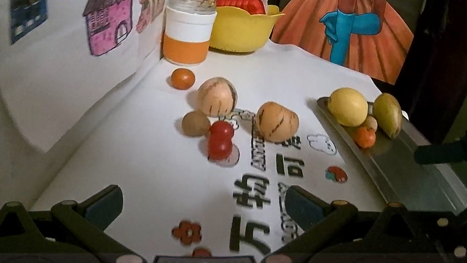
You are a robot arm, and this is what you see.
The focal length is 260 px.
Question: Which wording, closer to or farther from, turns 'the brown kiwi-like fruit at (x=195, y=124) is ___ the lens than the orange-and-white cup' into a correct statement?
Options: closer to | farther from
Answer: closer to

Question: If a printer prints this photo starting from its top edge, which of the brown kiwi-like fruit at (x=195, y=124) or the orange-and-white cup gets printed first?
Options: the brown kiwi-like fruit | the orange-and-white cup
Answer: the orange-and-white cup

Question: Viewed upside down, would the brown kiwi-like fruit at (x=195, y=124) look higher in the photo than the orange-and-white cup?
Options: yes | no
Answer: yes

